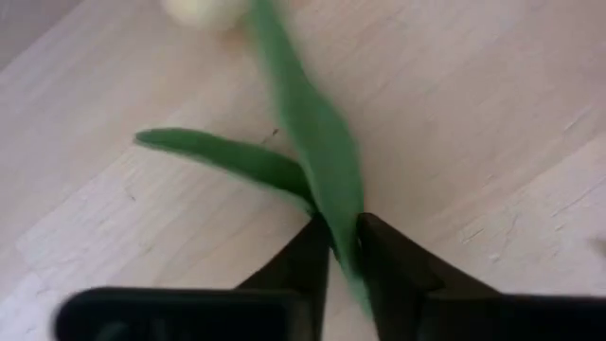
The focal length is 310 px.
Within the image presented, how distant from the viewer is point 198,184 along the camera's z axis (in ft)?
0.311

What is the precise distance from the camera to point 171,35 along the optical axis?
93 mm

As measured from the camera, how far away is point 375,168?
93 millimetres

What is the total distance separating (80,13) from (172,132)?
46mm

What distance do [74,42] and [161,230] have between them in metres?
0.065

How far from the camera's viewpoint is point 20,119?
0.098 meters

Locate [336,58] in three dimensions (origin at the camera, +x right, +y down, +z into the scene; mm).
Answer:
(9, -35, 92)

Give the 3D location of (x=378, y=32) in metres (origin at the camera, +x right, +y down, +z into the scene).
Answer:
(0.022, -0.042, 0.092)

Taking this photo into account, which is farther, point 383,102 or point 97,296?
point 383,102

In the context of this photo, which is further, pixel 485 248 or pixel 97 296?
pixel 485 248

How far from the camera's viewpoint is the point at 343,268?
0.098 meters

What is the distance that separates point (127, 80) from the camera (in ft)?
0.312

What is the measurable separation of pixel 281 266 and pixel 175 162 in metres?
0.051

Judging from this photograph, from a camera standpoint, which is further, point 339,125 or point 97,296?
point 339,125

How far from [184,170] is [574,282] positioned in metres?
0.131

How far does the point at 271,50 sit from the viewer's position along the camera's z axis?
0.090 meters

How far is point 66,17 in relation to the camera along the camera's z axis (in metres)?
0.094

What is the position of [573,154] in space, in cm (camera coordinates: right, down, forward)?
(8.3, -0.6, 9.4)

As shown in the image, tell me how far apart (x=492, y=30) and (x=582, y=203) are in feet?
0.201

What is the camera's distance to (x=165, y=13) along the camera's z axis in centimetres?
9.3

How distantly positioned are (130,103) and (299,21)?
0.059 metres
